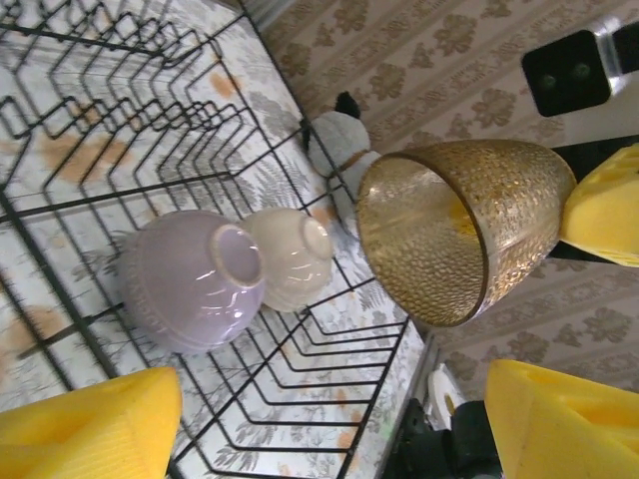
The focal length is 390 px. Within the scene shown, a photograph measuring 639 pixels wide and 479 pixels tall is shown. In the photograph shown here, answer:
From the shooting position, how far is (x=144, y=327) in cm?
26.6

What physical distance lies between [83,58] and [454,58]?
557 millimetres

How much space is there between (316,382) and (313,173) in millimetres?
355

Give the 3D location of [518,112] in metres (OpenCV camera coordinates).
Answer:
(0.325, -0.212, 0.641)

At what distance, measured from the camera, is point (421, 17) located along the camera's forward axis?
0.67 m

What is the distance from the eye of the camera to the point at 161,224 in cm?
27.7

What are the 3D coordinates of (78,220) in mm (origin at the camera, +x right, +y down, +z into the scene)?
(-188, -15, 296)

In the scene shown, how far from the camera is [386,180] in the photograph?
170mm

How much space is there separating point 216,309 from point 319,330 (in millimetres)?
240

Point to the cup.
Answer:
(469, 230)

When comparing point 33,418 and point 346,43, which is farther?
point 346,43

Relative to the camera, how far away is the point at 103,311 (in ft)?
0.92

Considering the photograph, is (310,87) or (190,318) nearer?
(190,318)

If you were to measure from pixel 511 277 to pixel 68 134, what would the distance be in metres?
0.35

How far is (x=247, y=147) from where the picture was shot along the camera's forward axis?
0.53m

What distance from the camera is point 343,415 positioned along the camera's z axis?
457 millimetres

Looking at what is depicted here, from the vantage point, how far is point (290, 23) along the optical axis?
766mm

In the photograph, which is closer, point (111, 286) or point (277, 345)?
point (111, 286)
